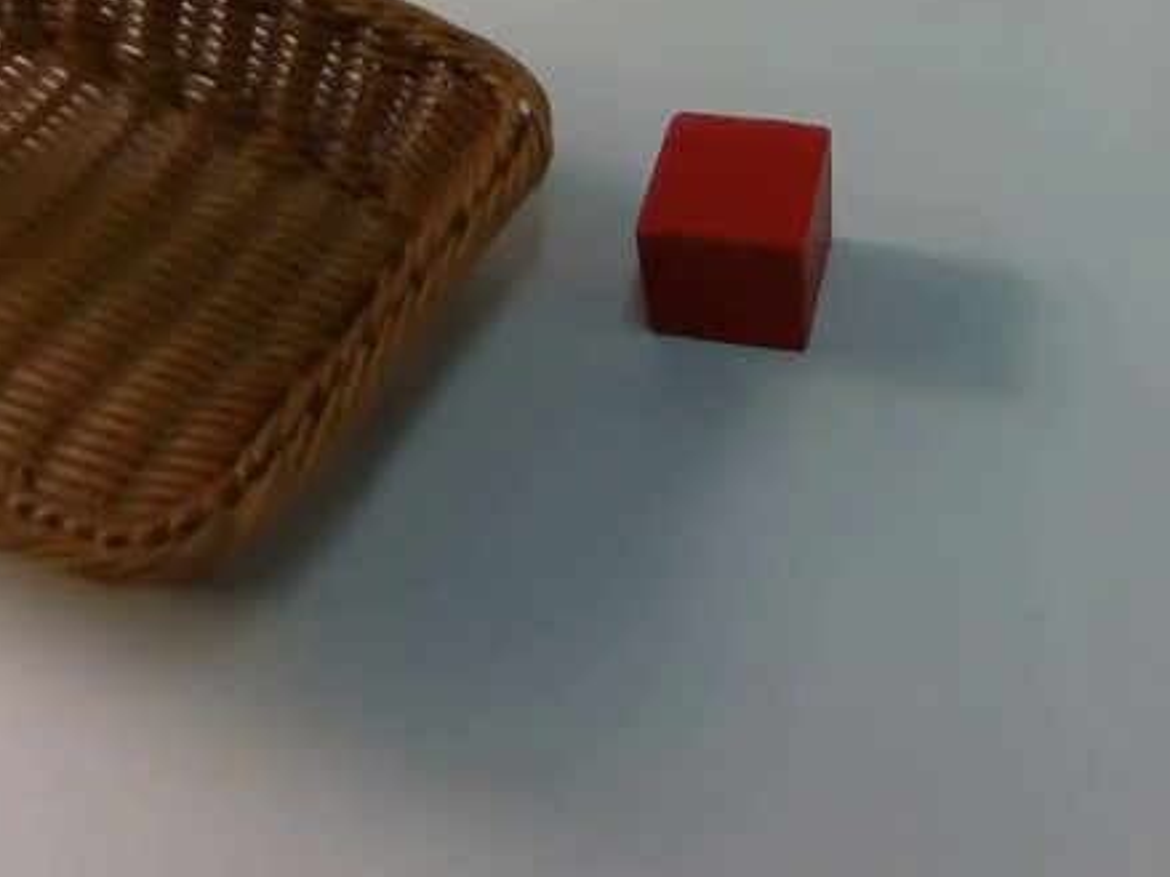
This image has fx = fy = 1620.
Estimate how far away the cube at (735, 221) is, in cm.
49.2
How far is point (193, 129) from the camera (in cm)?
54.3
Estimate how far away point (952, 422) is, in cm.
47.7
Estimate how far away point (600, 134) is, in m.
0.558
